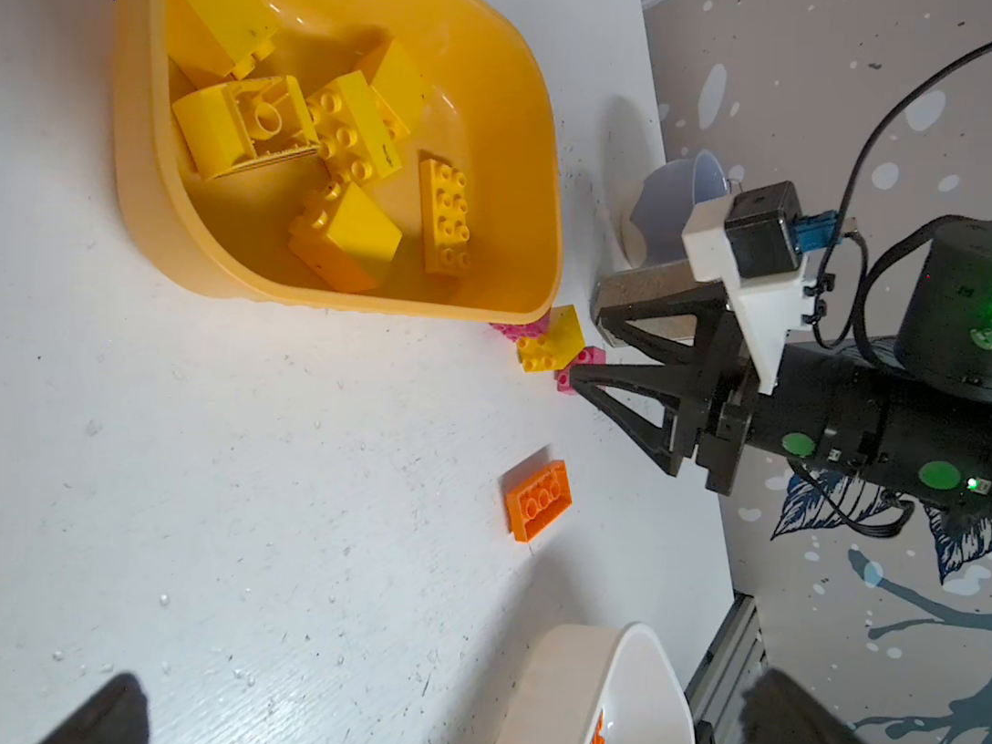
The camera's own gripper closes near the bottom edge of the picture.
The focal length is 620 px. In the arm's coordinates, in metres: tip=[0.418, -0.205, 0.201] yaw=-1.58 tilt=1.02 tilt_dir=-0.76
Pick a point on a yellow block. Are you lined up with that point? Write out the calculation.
Yellow block: pixel (342, 231)
Spot straight below the gripper: (40, 585)
Gap right in the picture ≈ 0.095 m
Gap up in the picture ≈ 0.140 m
Picture right, in the arm's axes = (cos(yaw), sin(yaw)) = (cos(-1.58), sin(-1.58)) = (-0.009, -1.000)
Picture up, in the arm's axes = (-sin(yaw), cos(yaw)) = (1.000, -0.009)
Move = gap right · picture right + gap up · picture up = 0.095 · (-0.009, -1.000) + 0.140 · (1.000, -0.009) = (0.139, -0.096) m
Goal = tip + move = (0.418, -0.205) + (0.139, -0.096) = (0.557, -0.301) m
Length of the move = √(0.139² + (-0.096)²) = 0.169 m
Lined up (within 0.02 m)? 0.169 ≥ 0.02, so no
